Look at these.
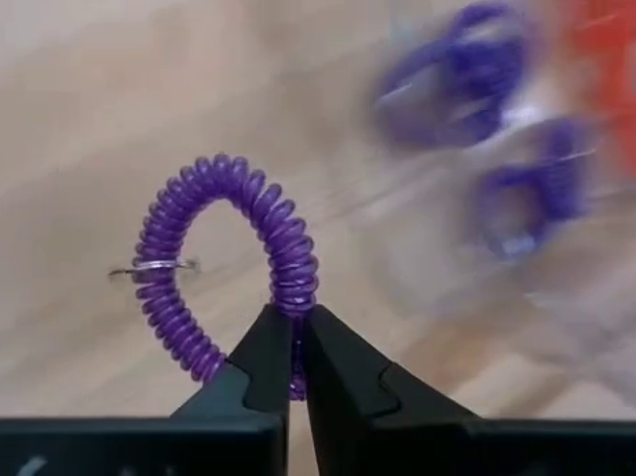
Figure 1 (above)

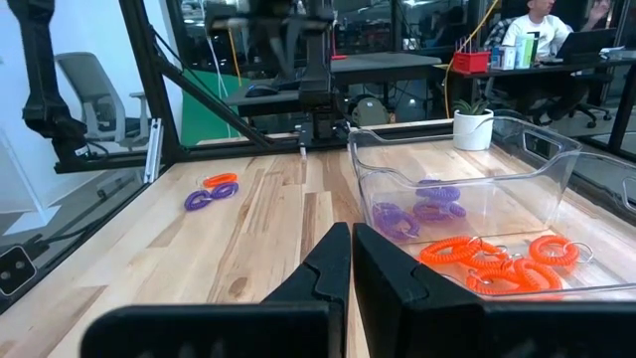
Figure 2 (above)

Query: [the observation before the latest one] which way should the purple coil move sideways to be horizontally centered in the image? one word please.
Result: Right
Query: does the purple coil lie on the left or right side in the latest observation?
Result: Right
